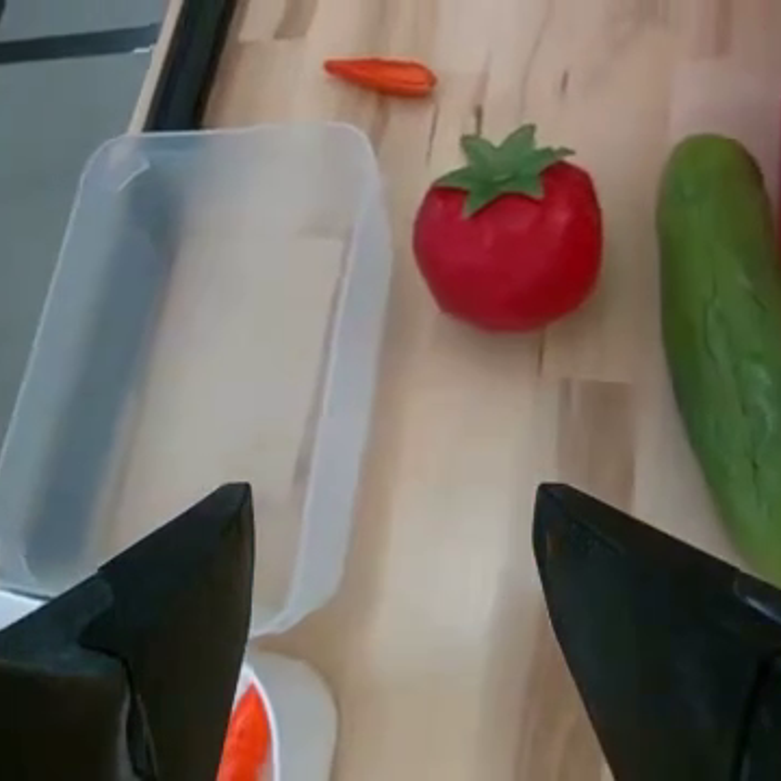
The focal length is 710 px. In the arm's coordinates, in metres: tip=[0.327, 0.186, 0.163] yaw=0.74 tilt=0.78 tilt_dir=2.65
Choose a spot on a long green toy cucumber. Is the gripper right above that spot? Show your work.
Long green toy cucumber: at (747, 359)
Spot straight below the gripper: (504, 609)
Offset right in the image ≈ 0.085 m
Offset up in the image ≈ 0.068 m
Image right, in the arm's axes = (cos(yaw), sin(yaw)) = (cos(0.74), sin(0.74)) = (0.738, 0.674)
Image up, in the arm's axes = (-sin(yaw), cos(yaw)) = (-0.674, 0.738)
Move = offset right * image right + offset up * image up = 0.085 * (0.738, 0.674) + 0.068 * (-0.674, 0.738) = (0.017, 0.107) m
Goal = tip + move = (0.327, 0.186) + (0.017, 0.107) = (0.344, 0.293) m
Length of the move = sqrt(0.017^2 + 0.107^2) = 0.108 m
Lined up (within 0.02 m)? 0.108 >= 0.02, so no
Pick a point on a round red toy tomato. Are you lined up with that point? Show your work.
Round red toy tomato: at (506, 218)
Spot straight below the gripper: (504, 609)
Offset right in the image ≈ 0.019 m
Offset up in the image ≈ 0.119 m
Image right, in the arm's axes = (cos(yaw), sin(yaw)) = (cos(0.74), sin(0.74)) = (0.738, 0.674)
Image up, in the arm's axes = (-sin(yaw), cos(yaw)) = (-0.674, 0.738)
Move = offset right * image right + offset up * image up = 0.019 * (0.738, 0.674) + 0.119 * (-0.674, 0.738) = (-0.066, 0.101) m
Goal = tip + move = (0.327, 0.186) + (-0.066, 0.101) = (0.261, 0.287) m
Length of the move = sqrt((-0.066)^2 + 0.101^2) = 0.121 m
Lined up (within 0.02 m)? 0.121 >= 0.02, so no
